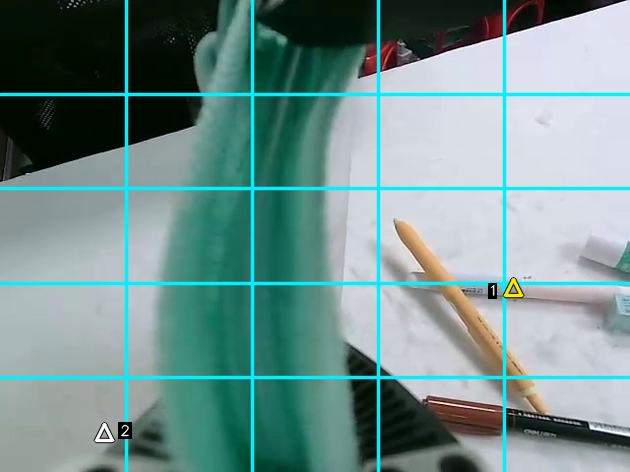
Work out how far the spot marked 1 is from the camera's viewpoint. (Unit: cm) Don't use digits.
Twenty-eight centimetres.
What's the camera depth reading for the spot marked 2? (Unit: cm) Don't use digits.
Twenty-four centimetres.
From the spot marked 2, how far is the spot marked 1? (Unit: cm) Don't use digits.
Twenty-five centimetres.
